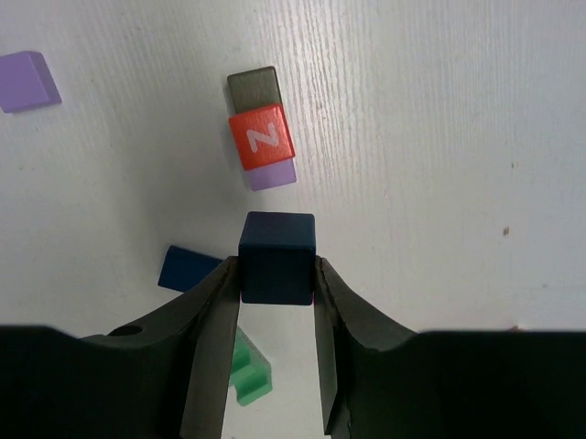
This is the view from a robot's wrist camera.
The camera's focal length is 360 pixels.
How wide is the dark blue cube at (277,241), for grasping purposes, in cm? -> 2.9 cm.
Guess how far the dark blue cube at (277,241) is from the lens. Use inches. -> 5.4 in.
